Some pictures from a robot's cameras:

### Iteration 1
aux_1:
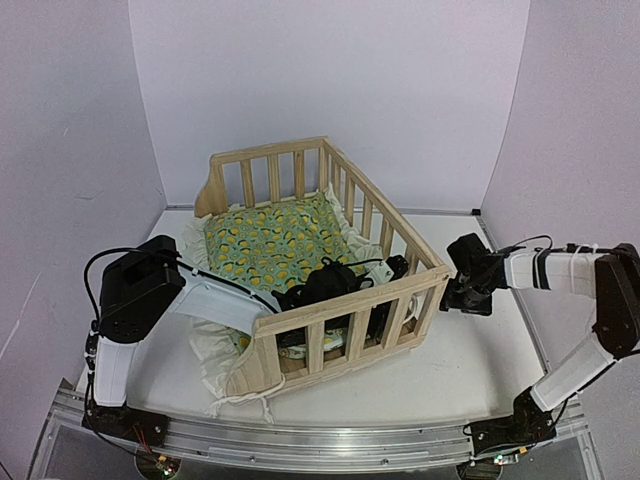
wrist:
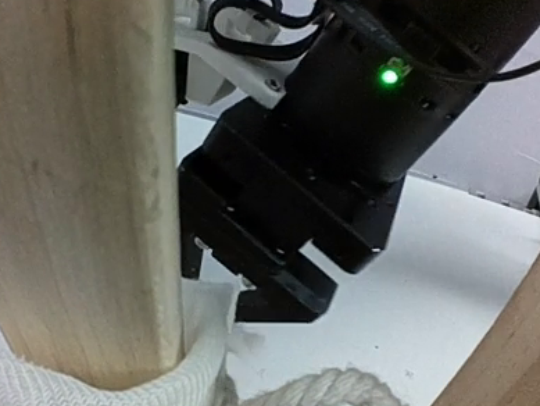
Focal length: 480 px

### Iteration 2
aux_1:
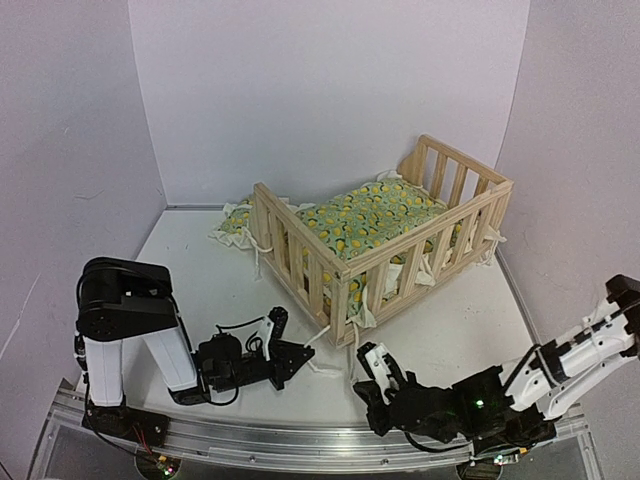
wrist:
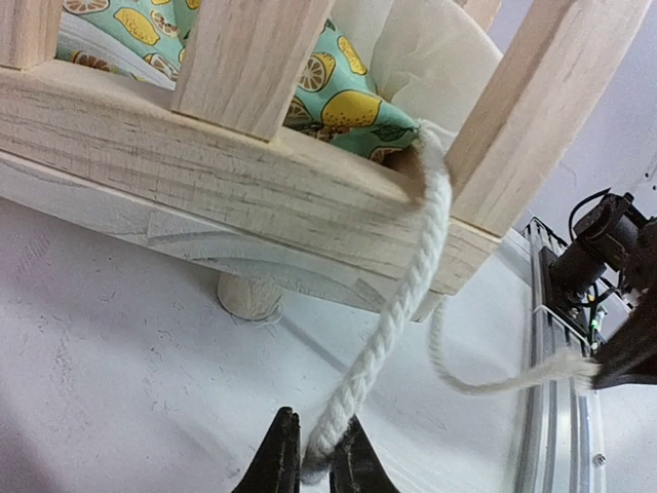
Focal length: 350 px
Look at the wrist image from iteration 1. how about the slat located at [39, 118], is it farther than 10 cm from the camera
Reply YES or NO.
NO
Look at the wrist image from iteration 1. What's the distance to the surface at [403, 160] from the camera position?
Approximately 15.9 cm.
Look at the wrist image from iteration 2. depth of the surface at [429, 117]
13.6 cm from the camera.
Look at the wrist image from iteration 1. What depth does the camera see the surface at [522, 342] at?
That's 7.6 cm.
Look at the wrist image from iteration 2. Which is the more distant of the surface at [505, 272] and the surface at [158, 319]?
Looks like the surface at [505, 272].
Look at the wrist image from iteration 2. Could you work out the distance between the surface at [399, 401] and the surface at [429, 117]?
Best guess: 15.4 cm.
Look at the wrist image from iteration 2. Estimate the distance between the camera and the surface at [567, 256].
Approximately 37.8 cm.
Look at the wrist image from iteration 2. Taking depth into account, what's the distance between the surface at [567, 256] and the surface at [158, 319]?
About 45.8 cm apart.
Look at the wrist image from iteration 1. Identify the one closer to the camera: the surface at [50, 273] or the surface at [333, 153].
The surface at [50, 273] is nearer the lens.
